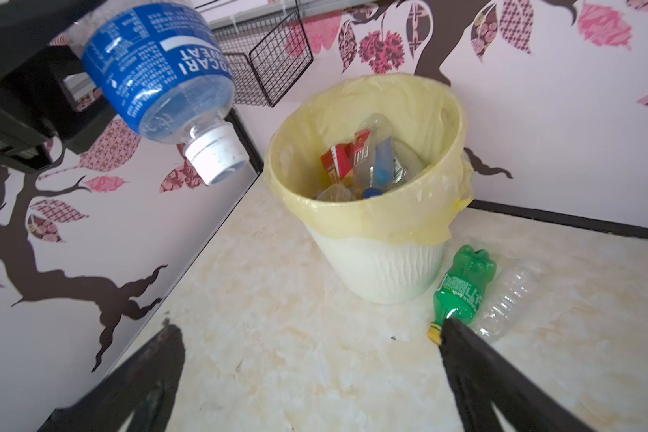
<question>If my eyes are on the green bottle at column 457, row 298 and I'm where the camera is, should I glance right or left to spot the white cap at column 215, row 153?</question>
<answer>left</answer>
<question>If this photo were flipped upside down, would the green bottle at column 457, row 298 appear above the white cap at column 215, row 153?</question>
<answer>yes</answer>
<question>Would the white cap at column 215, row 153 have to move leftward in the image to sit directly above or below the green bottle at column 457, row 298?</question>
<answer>no</answer>
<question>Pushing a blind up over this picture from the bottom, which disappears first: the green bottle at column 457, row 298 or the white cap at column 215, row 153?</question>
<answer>the green bottle</answer>
